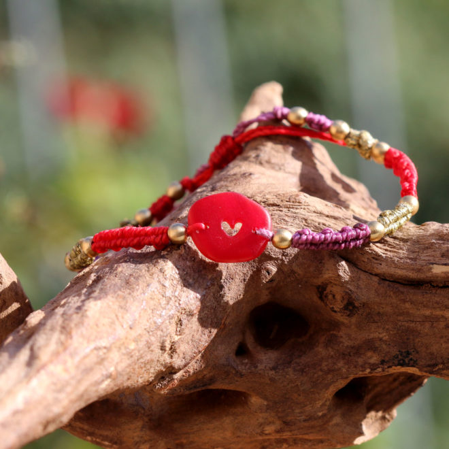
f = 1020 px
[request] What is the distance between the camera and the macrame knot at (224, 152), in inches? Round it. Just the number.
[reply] 9
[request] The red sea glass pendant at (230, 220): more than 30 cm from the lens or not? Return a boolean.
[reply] False
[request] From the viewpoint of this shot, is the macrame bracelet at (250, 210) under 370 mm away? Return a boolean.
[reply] True
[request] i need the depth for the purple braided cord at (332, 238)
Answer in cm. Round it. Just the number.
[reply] 18
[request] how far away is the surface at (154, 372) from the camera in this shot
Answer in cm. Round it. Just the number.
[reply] 17
